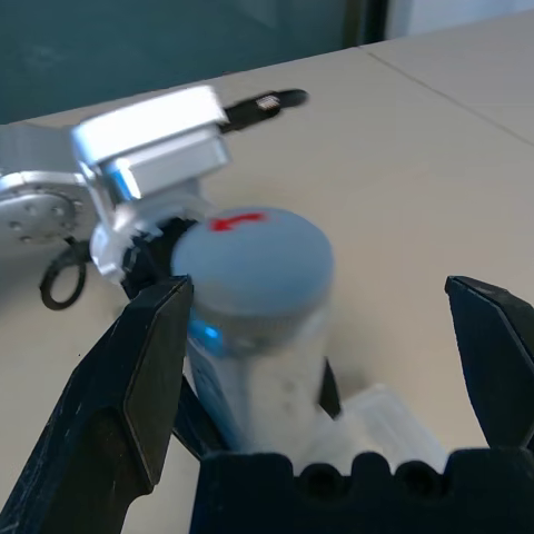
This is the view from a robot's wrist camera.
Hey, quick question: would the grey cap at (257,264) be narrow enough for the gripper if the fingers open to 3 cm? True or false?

False.

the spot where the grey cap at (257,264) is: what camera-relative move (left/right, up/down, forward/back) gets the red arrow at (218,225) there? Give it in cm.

Right by 1.5 cm, then down by 1.4 cm, then back by 1.4 cm.

